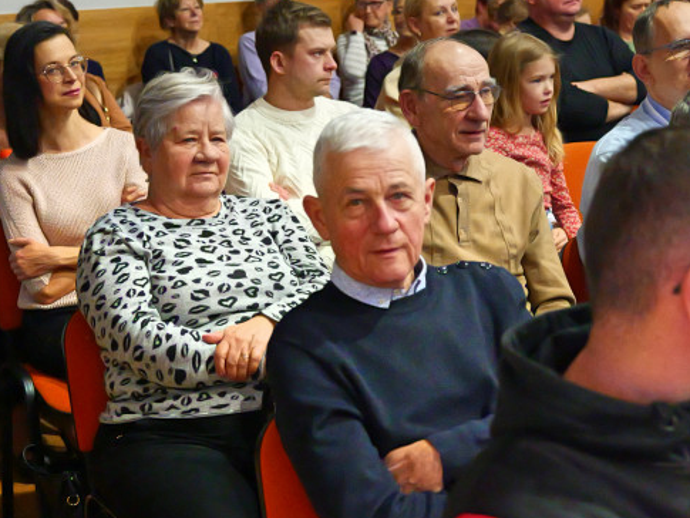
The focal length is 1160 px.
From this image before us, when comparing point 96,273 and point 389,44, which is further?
point 389,44

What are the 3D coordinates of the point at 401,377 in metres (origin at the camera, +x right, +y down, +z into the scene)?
(0.09, 0.19, 1.85)

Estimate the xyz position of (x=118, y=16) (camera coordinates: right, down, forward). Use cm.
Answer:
(-115, -124, 598)

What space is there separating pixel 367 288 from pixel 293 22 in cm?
186

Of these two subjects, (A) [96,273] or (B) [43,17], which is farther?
(B) [43,17]

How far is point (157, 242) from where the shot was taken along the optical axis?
96.9 inches

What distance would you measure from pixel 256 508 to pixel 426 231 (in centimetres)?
86

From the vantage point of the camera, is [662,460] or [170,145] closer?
[662,460]

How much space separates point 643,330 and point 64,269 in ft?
7.59

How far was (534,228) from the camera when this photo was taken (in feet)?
9.39

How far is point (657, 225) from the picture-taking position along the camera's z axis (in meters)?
1.07

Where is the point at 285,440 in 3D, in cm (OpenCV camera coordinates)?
(-9, 27, 176)

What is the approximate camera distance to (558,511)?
104cm

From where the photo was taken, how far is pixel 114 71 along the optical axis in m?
6.03

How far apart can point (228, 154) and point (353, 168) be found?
2.09 feet

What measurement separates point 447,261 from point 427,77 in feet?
1.66

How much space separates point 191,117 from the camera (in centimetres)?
253

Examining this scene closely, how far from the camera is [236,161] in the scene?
135 inches

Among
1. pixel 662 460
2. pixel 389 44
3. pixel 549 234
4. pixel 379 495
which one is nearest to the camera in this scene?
pixel 662 460

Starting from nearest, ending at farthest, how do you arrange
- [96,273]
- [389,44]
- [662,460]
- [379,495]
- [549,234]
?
[662,460], [379,495], [96,273], [549,234], [389,44]

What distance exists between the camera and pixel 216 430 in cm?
233

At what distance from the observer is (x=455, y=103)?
289 centimetres

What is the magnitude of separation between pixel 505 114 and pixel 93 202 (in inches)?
49.0
